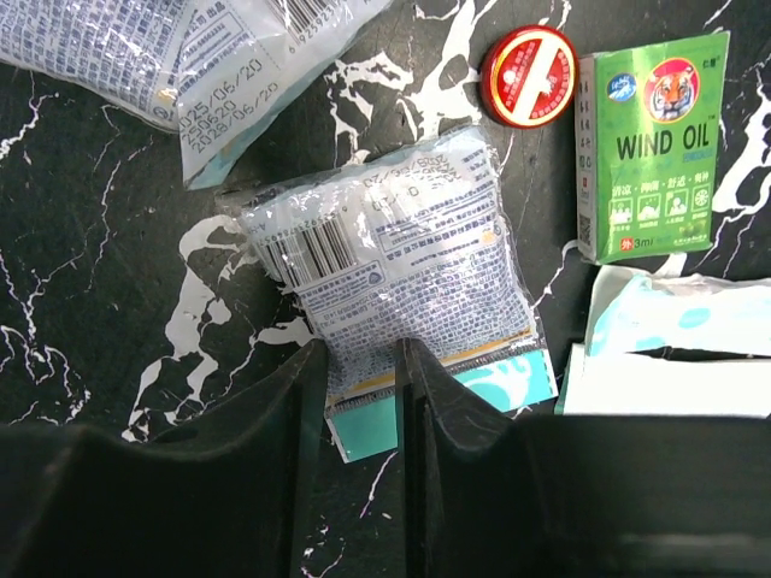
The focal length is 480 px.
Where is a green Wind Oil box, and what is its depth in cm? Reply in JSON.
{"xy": [653, 145], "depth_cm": 12.2}
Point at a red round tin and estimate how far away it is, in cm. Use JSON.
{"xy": [530, 75], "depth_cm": 12.5}
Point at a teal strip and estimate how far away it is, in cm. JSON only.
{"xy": [504, 382], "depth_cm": 15.2}
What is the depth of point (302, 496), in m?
0.090
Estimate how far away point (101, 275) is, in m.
0.140
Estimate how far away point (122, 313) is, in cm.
14.6
